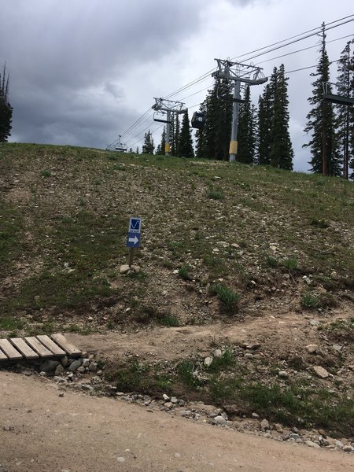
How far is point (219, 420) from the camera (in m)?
5.207
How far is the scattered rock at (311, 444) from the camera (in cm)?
494.5
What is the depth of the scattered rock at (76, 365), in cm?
621.1
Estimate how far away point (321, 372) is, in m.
6.453
